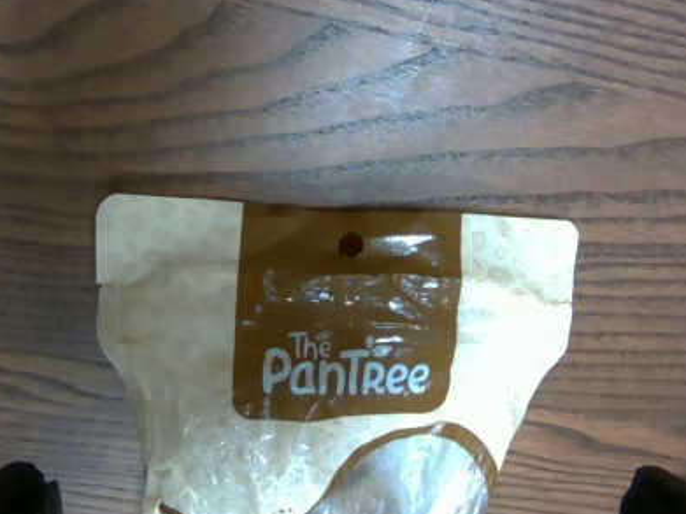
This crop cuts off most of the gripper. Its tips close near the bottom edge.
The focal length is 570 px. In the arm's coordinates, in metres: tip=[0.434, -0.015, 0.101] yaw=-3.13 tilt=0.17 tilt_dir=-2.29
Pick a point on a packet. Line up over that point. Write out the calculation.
Packet: pixel (332, 341)
Where the gripper would land: (288, 322)
Gap right in the image ≈ 0.013 m
Gap up in the image ≈ -0.006 m
Image right, in the arm's axes = (cos(yaw), sin(yaw)) = (cos(-3.13), sin(-3.13)) = (-1.000, -0.012)
Image up, in the arm's axes = (-sin(yaw), cos(yaw)) = (0.012, -1.000)
Move = gap right * image right + gap up * image up = 0.013 * (-1.000, -0.012) + (-0.006) * (0.012, -1.000) = (-0.013, 0.006) m
New position = tip + move = (0.434, -0.015) + (-0.013, 0.006) = (0.421, -0.009) m
Distance to move = sqrt((-0.013)^2 + 0.006^2) = 0.014 m
Lined up before moving (within 0.02 m)? 0.014 < 0.02, so yes
